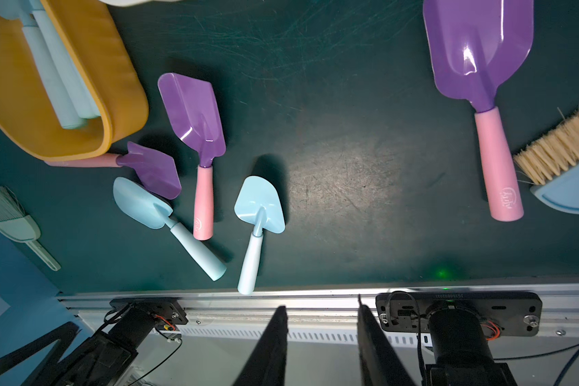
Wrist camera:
1. If this shot were printed on clear film and looked at from the back, would the blue shovel at pixel x=257, y=207 appear on the left or right of the tan brush at pixel x=563, y=150?
right
2. If this image were shown on a transparent display and viewed from its back, is the tan brush at pixel x=563, y=150 to the right or left of the blue shovel at pixel x=257, y=207?
left
3. To stretch a string straight from the camera to one object, which needs the longer string, the blue shovel at pixel x=257, y=207 or the tan brush at pixel x=563, y=150?
the blue shovel
4. If both were identical tools, which would look larger to this wrist camera, the blue shovel at pixel x=257, y=207 or the tan brush at pixel x=563, y=150?
the tan brush
